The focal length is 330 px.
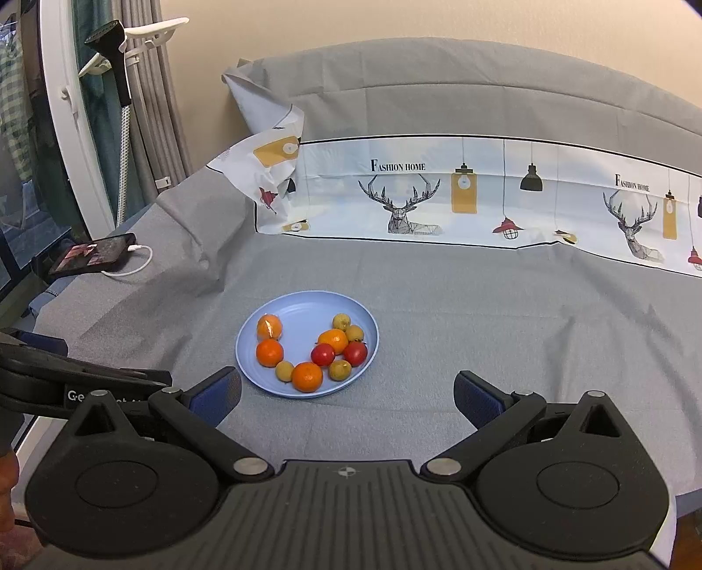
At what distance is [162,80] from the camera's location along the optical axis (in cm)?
80.2

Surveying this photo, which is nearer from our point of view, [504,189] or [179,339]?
[179,339]

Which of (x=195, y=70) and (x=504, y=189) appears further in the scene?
(x=195, y=70)

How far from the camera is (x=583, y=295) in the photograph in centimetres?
47.5

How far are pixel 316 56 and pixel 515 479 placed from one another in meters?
0.854

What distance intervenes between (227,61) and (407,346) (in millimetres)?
987

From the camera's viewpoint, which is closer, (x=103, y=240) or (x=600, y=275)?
(x=103, y=240)

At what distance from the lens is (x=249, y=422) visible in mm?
361

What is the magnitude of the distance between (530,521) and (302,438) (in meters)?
0.341

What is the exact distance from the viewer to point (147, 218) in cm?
45.1

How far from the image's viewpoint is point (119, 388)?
0.121 metres

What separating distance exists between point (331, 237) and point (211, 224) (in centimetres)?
25.9

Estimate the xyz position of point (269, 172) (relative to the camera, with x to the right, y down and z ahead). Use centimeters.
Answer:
(-18.2, -28.0, 70.6)

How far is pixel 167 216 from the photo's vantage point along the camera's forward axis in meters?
0.473

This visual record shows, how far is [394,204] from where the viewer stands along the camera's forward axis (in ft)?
2.498

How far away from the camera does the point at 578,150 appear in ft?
1.853

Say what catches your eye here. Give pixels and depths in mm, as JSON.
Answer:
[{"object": "grey sheet", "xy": [439, 307], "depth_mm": 501}]

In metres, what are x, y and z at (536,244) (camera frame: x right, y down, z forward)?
(0.388, -0.103, 0.592)
